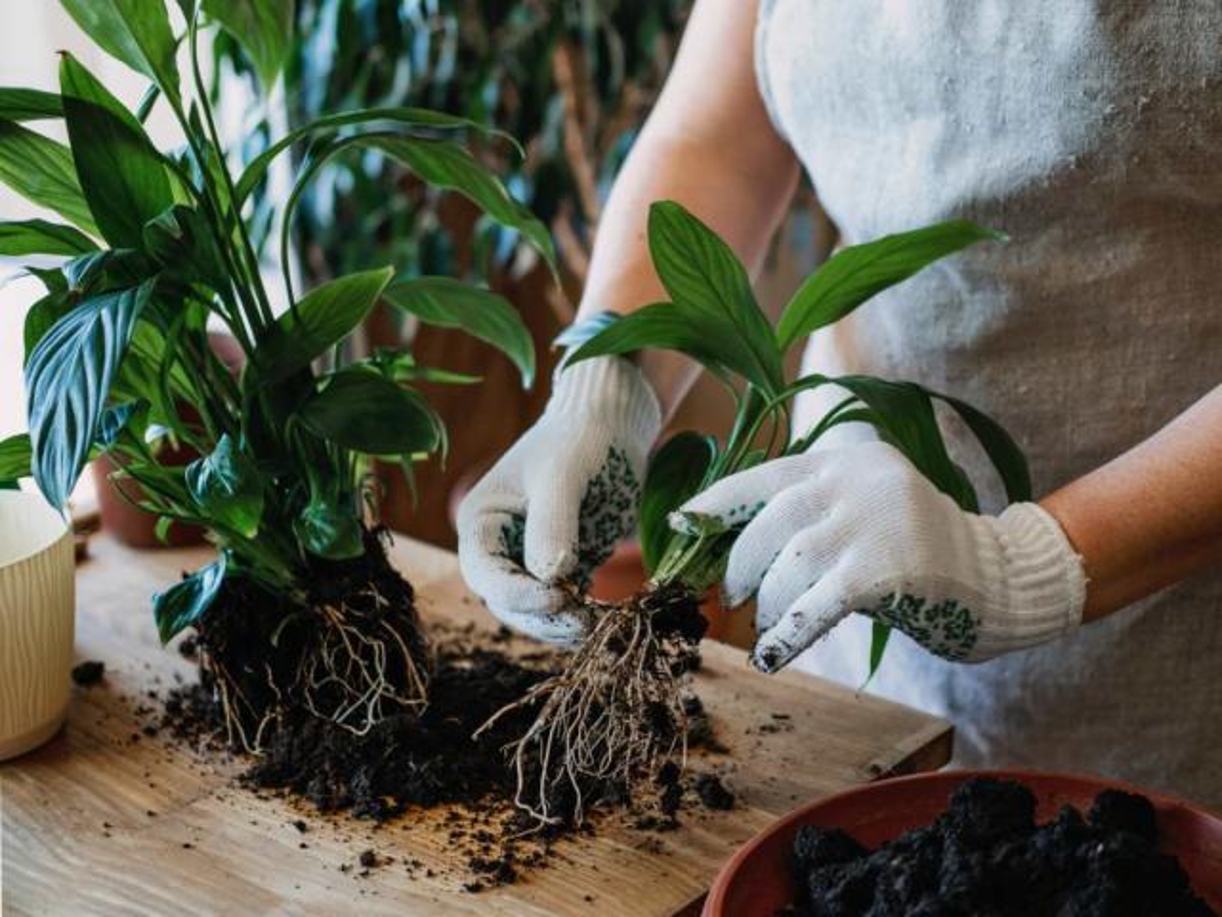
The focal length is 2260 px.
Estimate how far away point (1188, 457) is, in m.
1.106
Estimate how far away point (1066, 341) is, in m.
1.243
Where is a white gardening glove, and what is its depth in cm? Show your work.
Location: (888, 556)
Opposite edges: (678, 518), (1083, 595)
Size in the image = sqrt((1083 - 678)^2 + (595 - 518)^2) = 412 px
Physical size ≈ 19.8 cm
Depth = focal length * physical size / size in the image = 2260 * 19.8 / 412 = 108.6 cm
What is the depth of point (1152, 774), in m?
1.285
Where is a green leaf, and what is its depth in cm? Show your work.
Location: (348, 121)
Opposite edges: (239, 178), (506, 134)
Size in the image = sqrt((506 - 239)^2 + (178 - 134)^2) = 271 px
Physical size ≈ 13.1 cm
Depth = focal length * physical size / size in the image = 2260 * 13.1 / 271 = 109.2 cm
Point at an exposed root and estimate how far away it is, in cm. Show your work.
Location: (610, 707)
Opposite edges: (535, 816), (690, 593)
Size in the image = sqrt((690 - 535)^2 + (816 - 593)^2) = 272 px
Physical size ≈ 13.5 cm
Depth = focal length * physical size / size in the image = 2260 * 13.5 / 272 = 112.2 cm
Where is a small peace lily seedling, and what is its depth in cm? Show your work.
Location: (686, 562)
Opposite edges: (543, 814), (892, 235)
Size in the image = sqrt((892 - 543)^2 + (814 - 235)^2) = 676 px
Physical size ≈ 33.5 cm
Depth = focal length * physical size / size in the image = 2260 * 33.5 / 676 = 112.0 cm
